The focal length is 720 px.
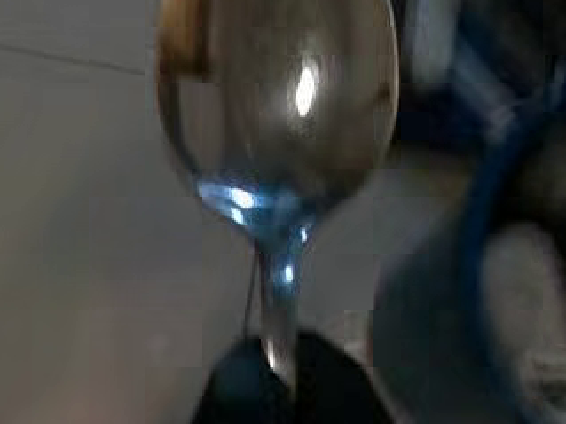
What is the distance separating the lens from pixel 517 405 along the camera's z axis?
0.462m

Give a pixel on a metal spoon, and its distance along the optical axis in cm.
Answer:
(277,54), 10.9 cm

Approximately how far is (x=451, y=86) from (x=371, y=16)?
684 mm

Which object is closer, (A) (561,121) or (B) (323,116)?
(B) (323,116)

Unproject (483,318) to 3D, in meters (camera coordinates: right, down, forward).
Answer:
(0.125, 0.068, 0.467)

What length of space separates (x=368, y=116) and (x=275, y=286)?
0.030 meters

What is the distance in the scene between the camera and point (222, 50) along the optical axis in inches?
4.20

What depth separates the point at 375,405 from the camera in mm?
84

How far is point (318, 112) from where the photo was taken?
0.112 metres

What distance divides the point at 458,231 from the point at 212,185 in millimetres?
399

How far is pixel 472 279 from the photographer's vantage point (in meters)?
0.470

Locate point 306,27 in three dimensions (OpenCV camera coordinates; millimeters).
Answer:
(3, -27, 111)

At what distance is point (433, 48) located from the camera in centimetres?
73.1

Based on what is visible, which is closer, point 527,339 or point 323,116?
point 323,116

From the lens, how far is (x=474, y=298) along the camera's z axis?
1.535ft

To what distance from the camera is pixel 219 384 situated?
0.089 metres
